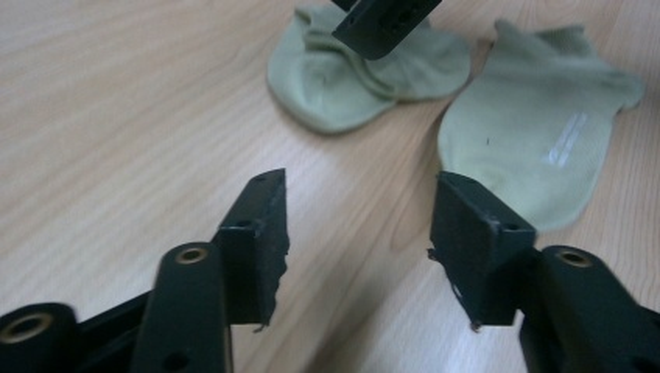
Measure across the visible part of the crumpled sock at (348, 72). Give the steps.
Actual span ≈ 10.6 cm
Edge pixels: (270, 58), (453, 91)
Apparent span = √((453 - 270)² + (91 - 58)²) = 186 px
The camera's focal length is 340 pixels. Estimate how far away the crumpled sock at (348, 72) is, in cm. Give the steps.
Distance = focal length × actual span / apparent span = 340 × 10.6 / 186 = 19.4 cm
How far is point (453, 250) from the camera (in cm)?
8.7
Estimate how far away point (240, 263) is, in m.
0.071
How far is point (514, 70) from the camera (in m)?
0.206
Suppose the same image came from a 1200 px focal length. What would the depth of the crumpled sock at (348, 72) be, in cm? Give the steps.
Distance = focal length × actual span / apparent span = 1200 × 10.6 / 186 = 68.4 cm
